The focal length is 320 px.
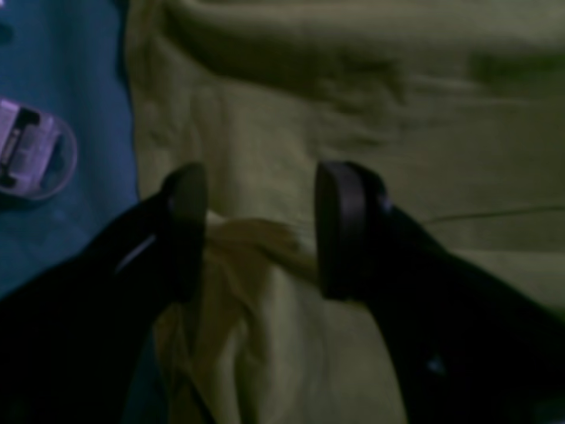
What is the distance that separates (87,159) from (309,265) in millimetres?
142

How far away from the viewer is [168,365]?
0.16m

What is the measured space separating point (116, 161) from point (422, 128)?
6.58 inches

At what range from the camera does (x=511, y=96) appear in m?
0.16

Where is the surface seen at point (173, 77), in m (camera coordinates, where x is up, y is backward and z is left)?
(0.076, -0.180, 0.062)

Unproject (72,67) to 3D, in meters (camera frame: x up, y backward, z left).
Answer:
(0.087, -0.188, 0.127)

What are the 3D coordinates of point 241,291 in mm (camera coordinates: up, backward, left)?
(-38, -154, 20)

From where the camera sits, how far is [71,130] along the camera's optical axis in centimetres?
18.5

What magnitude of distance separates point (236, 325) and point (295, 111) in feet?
0.37

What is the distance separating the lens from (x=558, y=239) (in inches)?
6.04

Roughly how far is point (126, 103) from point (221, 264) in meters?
0.11

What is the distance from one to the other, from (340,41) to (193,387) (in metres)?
0.19

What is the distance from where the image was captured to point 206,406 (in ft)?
0.49

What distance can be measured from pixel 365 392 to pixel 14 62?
0.28 m

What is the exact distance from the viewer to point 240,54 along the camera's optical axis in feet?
0.58

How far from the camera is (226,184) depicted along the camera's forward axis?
17.2 centimetres

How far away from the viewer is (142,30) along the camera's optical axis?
184 millimetres

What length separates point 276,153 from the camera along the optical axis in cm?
17.1
